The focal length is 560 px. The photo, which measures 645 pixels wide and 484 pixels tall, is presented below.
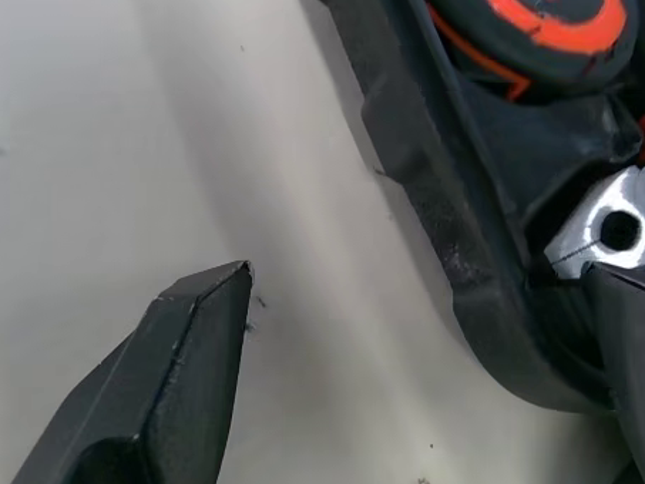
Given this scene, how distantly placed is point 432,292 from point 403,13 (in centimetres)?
5.7

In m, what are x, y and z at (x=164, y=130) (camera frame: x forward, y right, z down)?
(0.113, -0.031, -0.022)

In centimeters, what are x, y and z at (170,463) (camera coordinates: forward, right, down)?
(6.7, -1.8, 2.6)

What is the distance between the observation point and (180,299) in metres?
0.080

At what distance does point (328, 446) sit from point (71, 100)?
81 millimetres

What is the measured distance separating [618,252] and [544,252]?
0.047 ft

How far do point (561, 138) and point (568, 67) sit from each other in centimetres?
1.4

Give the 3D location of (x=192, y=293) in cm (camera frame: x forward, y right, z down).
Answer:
(8.2, -1.8, 0.7)

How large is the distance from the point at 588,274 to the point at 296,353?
0.057 m

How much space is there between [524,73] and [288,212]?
55 millimetres

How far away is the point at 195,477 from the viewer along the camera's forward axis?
73 millimetres

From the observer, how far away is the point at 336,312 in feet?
0.375

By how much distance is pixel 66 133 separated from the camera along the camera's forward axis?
0.108m

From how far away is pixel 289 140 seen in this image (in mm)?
120

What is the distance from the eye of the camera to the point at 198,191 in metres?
0.112

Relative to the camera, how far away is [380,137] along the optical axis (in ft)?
0.379

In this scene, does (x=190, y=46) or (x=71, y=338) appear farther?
(x=190, y=46)

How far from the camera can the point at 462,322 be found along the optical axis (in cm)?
11.4

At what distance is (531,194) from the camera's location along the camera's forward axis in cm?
10.7
